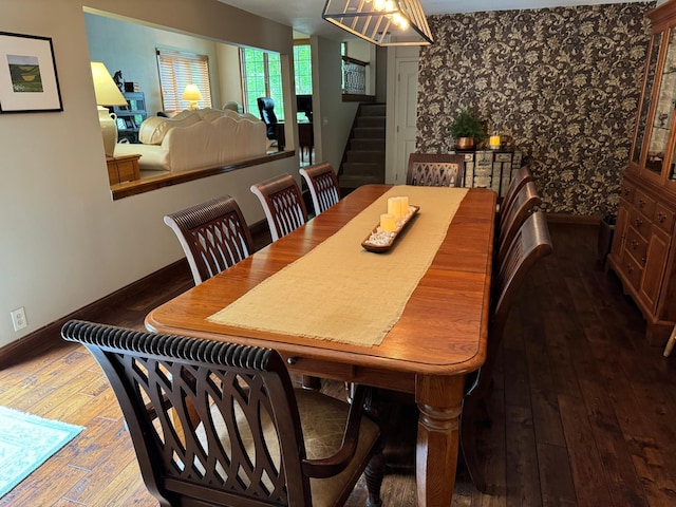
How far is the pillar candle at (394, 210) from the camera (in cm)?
238.1
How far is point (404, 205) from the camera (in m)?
2.428
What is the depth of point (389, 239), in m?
2.037
